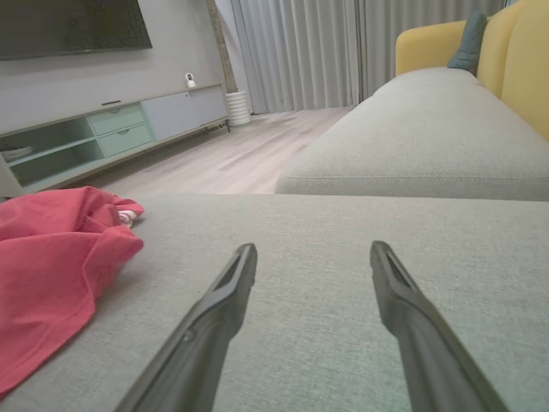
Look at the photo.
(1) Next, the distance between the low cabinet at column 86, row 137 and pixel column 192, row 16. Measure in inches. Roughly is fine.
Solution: 77in
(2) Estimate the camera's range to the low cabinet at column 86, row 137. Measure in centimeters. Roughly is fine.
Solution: 210cm
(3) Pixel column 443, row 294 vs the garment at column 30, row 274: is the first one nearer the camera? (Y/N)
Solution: Y
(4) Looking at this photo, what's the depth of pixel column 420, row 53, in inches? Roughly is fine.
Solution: 89in
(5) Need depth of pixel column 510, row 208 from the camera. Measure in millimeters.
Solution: 255mm
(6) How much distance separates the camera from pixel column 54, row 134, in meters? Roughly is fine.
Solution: 2.04m
